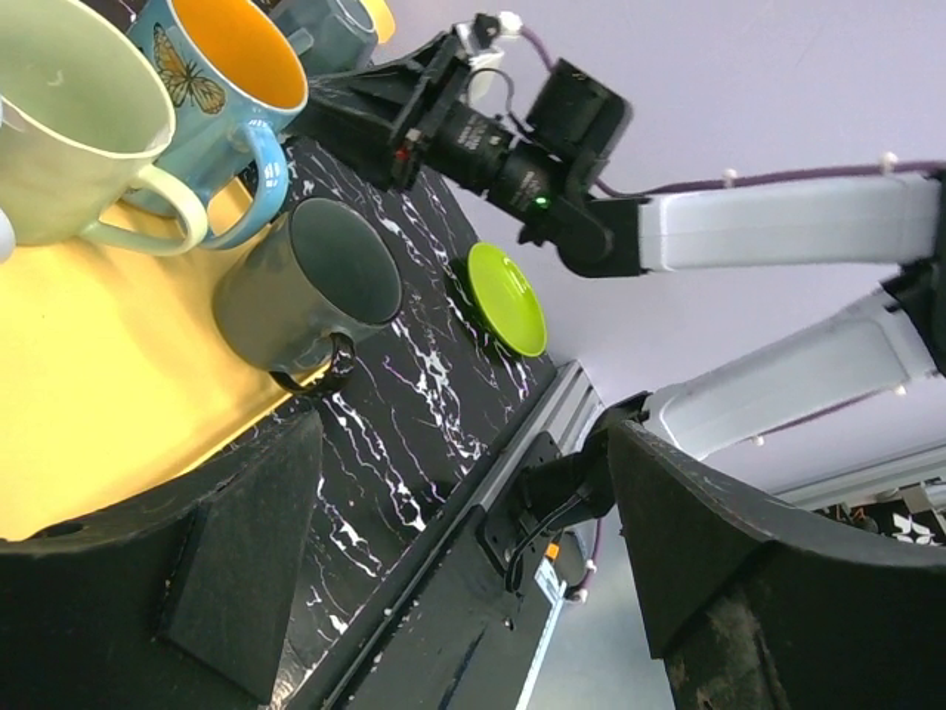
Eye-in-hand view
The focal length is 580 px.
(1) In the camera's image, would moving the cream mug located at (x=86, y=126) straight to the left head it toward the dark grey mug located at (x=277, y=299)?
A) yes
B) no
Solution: B
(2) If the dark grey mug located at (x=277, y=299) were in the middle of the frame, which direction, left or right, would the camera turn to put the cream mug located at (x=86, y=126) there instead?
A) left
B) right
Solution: A
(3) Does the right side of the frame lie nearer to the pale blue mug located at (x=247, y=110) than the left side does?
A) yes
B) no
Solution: B
